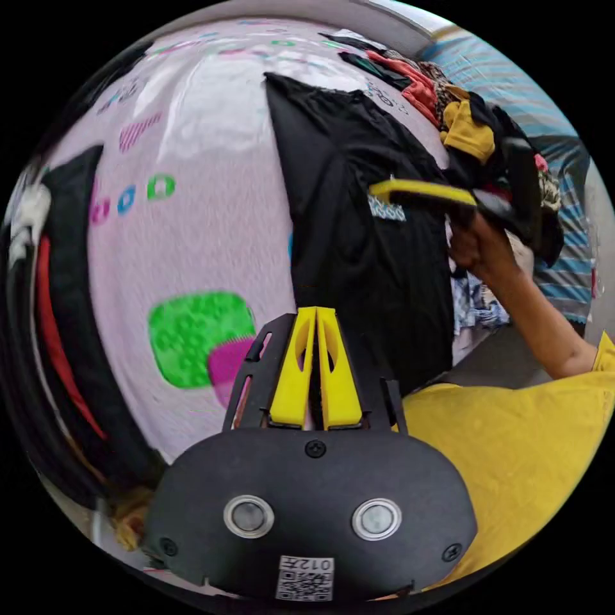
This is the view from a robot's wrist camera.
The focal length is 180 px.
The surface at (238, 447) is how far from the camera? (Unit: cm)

about 4.5 cm

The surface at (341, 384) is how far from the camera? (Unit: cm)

about 7.4 cm

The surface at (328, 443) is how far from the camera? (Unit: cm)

about 4.8 cm

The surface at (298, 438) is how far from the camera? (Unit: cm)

about 4.9 cm

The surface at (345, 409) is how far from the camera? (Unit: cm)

about 6.5 cm

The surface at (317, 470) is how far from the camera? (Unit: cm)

about 4.1 cm

